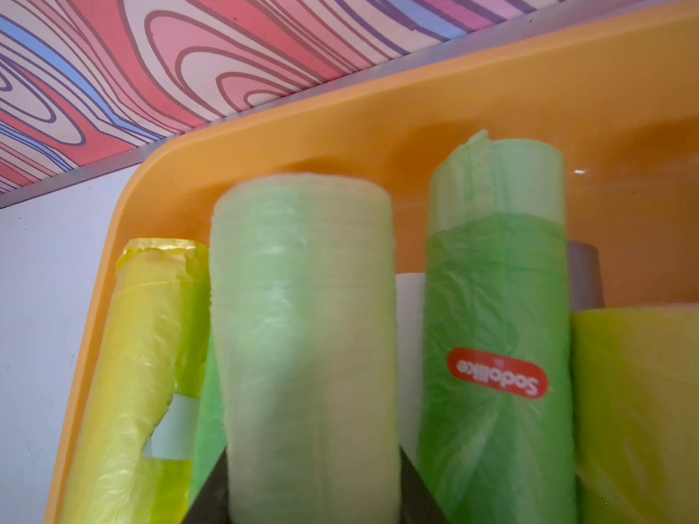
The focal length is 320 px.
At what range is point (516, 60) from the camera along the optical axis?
138mm

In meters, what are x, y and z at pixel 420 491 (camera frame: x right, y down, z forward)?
(0.014, 0.045, 0.068)

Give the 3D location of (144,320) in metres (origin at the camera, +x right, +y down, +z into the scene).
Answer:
(-0.094, 0.025, 0.133)

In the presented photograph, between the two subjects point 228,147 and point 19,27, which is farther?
point 19,27

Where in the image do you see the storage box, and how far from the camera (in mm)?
(361, 113), 159 mm

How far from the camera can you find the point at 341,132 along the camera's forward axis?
0.169 m

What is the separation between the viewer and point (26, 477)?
0.234m

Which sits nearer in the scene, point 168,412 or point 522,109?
point 168,412

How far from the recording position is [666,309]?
9.1 centimetres

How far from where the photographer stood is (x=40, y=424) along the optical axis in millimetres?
246

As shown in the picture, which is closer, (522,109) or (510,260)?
(510,260)

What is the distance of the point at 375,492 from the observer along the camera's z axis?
7.0 centimetres

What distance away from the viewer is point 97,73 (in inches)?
9.86

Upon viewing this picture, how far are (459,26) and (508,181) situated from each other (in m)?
0.193

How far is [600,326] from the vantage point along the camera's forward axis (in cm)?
9.8

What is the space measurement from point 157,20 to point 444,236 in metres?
0.258

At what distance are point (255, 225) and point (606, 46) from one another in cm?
14.8

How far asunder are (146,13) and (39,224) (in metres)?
0.265
